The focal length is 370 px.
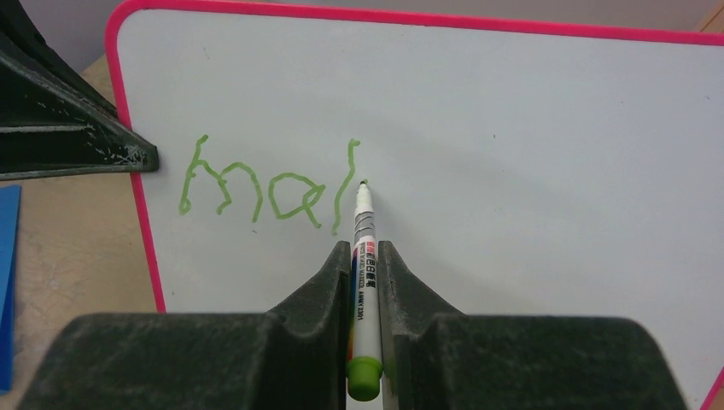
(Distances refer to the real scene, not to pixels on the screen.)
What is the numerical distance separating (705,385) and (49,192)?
0.656 meters

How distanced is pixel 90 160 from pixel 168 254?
70 mm

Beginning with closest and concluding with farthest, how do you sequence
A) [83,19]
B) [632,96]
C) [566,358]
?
[566,358]
[632,96]
[83,19]

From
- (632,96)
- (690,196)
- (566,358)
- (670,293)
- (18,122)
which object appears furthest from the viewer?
(670,293)

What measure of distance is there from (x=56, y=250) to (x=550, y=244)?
1.514ft

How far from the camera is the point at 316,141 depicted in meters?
0.209

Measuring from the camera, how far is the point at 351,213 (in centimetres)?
22.6

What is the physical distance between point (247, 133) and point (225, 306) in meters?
0.119

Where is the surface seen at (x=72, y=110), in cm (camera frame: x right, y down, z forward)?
(-14.9, -5.1, 18.4)

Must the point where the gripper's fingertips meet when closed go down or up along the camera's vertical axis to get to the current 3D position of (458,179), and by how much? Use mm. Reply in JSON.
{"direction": "up", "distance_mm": 34}

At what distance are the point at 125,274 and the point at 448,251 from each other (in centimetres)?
32.7

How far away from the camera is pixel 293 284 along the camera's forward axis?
0.244m

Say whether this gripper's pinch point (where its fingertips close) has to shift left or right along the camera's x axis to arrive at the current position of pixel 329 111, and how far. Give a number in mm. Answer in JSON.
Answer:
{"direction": "left", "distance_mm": 20}

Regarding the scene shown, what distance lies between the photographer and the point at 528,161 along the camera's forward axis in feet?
0.708

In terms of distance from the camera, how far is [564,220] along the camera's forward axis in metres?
0.231

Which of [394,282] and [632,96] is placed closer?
[394,282]

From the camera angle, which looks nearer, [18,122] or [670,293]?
[18,122]

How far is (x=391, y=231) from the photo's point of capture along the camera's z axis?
0.232 meters

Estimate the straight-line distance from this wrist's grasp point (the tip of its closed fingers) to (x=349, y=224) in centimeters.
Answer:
8.0

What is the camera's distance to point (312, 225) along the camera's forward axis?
22.8 cm

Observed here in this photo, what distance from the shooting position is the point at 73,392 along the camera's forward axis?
0.030m

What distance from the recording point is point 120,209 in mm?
406

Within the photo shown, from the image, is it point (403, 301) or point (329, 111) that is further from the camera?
point (329, 111)

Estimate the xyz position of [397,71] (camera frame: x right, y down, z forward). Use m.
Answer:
(0.015, -0.074, 0.196)

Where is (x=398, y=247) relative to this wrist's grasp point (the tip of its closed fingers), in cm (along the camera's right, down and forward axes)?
(2.0, 0.7, 8.6)

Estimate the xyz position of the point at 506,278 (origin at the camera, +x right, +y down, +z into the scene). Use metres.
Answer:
(0.092, 0.044, 0.247)

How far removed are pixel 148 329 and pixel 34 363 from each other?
0.422 meters
